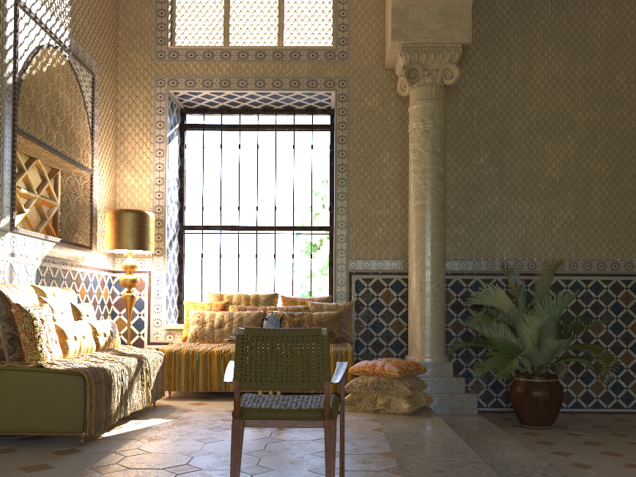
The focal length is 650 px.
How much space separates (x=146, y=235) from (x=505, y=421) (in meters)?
6.16

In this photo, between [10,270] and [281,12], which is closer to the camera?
[10,270]

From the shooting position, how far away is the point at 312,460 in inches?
219

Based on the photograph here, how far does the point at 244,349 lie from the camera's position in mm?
4296

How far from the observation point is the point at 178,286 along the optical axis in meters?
11.7

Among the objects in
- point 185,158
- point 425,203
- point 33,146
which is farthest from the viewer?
point 185,158

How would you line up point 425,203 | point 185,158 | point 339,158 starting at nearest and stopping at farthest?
point 425,203
point 339,158
point 185,158

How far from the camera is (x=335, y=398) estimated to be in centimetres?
484

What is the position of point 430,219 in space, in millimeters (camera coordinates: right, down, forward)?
(1710, -284, 9904)

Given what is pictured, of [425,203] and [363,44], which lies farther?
[363,44]

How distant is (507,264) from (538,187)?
1399mm

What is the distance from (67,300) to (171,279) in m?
3.48

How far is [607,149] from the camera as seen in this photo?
35.8 feet

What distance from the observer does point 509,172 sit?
429 inches

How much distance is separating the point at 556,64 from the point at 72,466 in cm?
963

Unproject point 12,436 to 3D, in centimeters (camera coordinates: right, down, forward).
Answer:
(-313, 203, 653)

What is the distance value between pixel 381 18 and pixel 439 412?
655 centimetres

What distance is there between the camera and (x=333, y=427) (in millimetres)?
4376

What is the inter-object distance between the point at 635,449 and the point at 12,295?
24.1 feet

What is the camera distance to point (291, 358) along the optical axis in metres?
4.28

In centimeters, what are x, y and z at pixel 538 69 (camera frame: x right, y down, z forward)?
(368, -281, 1108)

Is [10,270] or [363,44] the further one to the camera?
[363,44]

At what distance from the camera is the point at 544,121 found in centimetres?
1097
